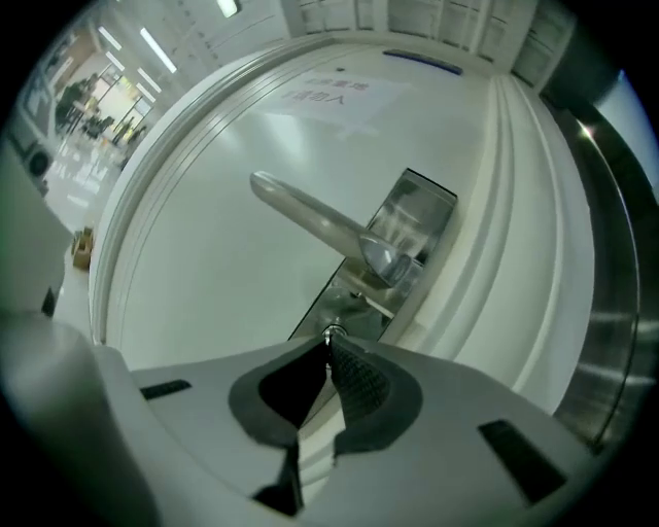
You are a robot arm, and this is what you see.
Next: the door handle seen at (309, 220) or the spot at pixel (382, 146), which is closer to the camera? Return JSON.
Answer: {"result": "door handle seen at (309, 220)"}
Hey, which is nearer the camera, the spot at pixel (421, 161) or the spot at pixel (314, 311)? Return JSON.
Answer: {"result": "spot at pixel (314, 311)"}
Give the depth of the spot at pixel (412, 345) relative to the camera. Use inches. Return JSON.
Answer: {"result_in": 4.2}
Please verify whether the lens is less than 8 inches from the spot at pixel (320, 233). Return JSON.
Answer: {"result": true}
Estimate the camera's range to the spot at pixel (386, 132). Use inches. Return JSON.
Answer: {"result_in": 7.1}
